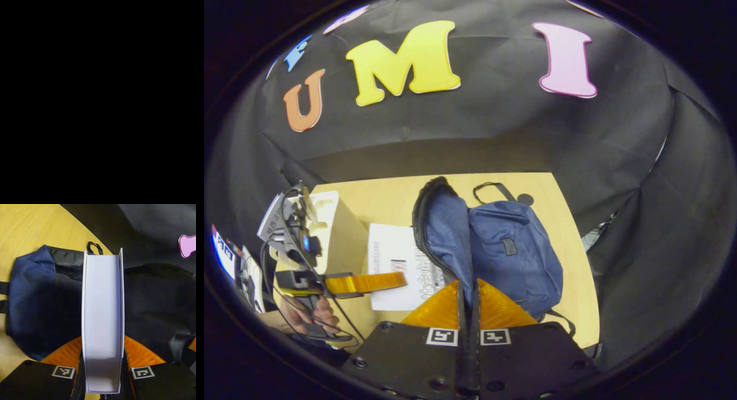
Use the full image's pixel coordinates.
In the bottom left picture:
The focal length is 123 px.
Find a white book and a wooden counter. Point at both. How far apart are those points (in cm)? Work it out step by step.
White book: pixel (103, 314), depth ≈ 10.1 cm
Wooden counter: pixel (14, 223), depth ≈ 19.1 cm
Gap across the image ≈ 28.9 cm
Depth gap = 19.1 − 10.1 = 9.0 cm
Total distance = √(gap across the image² + depth gap²) = √(28.9² + 9.0²) = 30.3 cm
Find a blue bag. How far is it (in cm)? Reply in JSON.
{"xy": [34, 299], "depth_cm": 19.7}
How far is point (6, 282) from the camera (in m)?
0.170
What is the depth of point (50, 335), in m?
0.193
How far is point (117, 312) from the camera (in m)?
0.101
